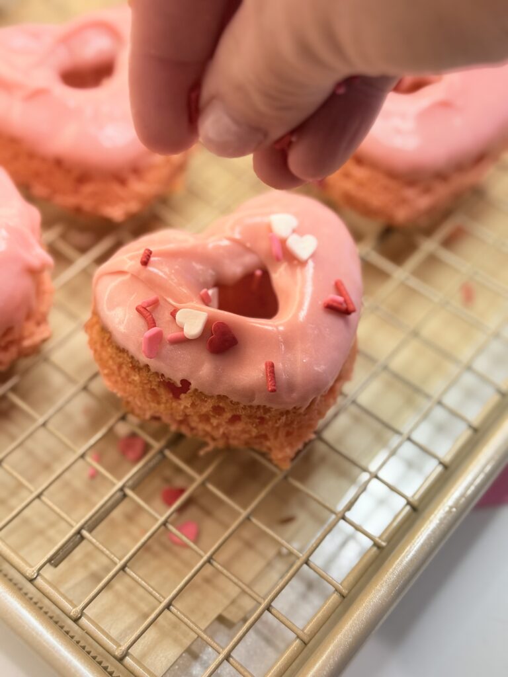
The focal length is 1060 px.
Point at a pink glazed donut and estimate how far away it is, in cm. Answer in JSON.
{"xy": [233, 324], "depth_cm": 26.8}
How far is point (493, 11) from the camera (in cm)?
17.9
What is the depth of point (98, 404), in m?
0.312
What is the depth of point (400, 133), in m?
0.329
